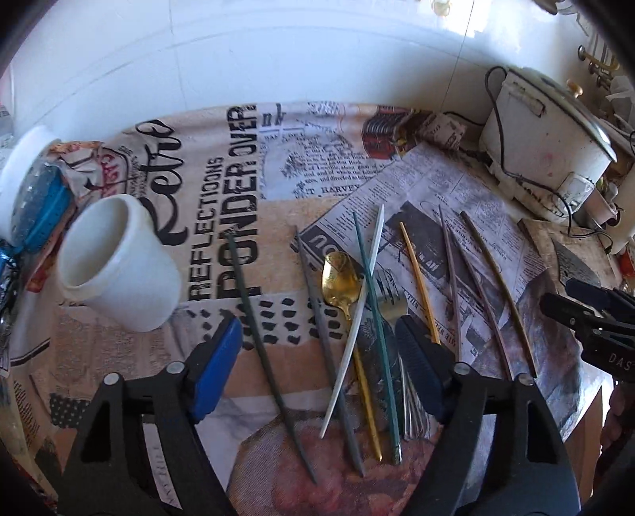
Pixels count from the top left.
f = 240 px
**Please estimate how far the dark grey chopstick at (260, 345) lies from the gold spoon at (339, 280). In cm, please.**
8.5 centimetres

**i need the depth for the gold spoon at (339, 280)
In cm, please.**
20.5 centimetres

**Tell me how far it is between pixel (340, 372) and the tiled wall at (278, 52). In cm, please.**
37.8 centimetres

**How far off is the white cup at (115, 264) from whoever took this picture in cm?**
10.9 centimetres

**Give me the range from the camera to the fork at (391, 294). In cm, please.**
21.0 centimetres

